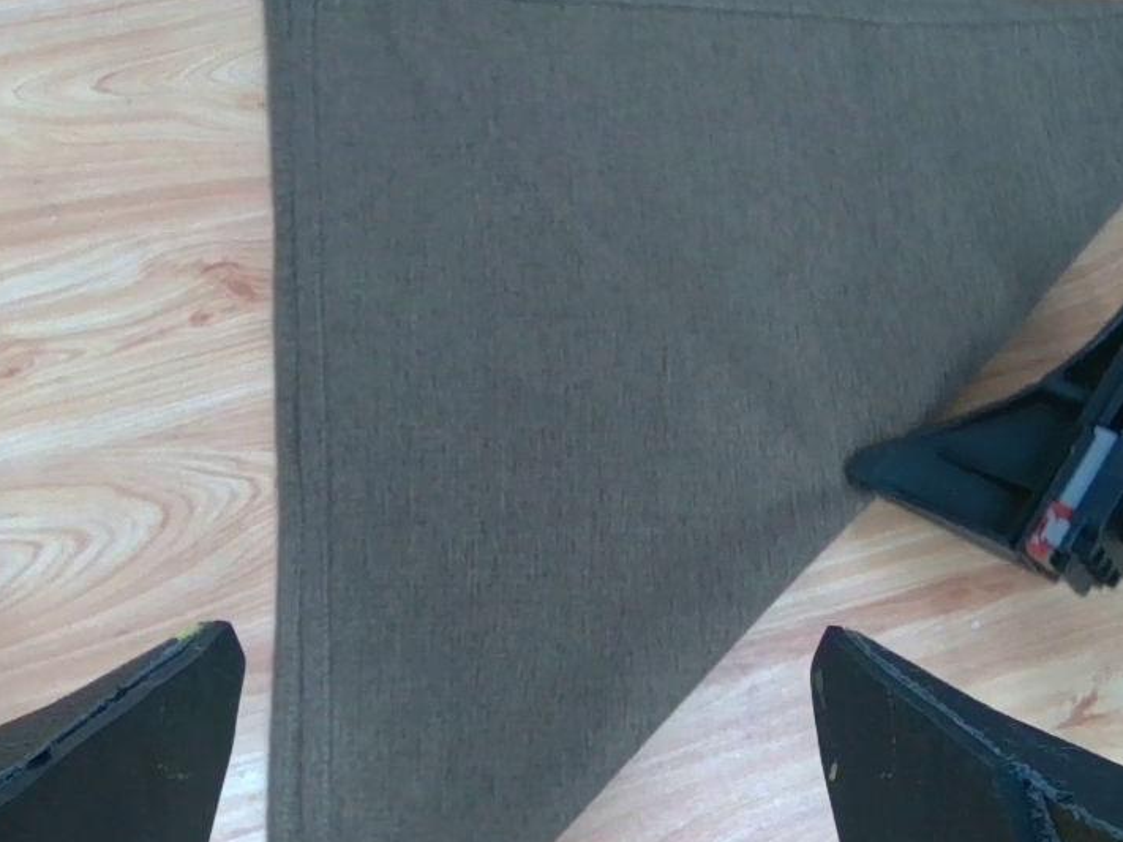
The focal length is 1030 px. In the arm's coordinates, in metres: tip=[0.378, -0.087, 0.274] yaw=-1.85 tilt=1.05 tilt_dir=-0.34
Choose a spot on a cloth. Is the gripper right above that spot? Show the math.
Cloth: at (687, 202)
Where the gripper would land: (454, 686)
Offset right in the image: about 0.095 m
Offset up in the image: about 0.208 m
Image right, in the arm's axes = (cos(yaw), sin(yaw)) = (cos(-1.85), sin(-1.85)) = (-0.276, -0.961)
Image up, in the arm's axes = (-sin(yaw), cos(yaw)) = (0.961, -0.276)
Move = offset right * image right + offset up * image up = 0.095 * (-0.276, -0.961) + 0.208 * (0.961, -0.276) = (0.174, -0.149) m
Goal = tip + move = (0.378, -0.087) + (0.174, -0.149) = (0.552, -0.236) m
Length of the move = sqrt(0.174^2 + (-0.149)^2) = 0.229 m
Lined up (within 0.02 m)? 0.229 >= 0.02, so no
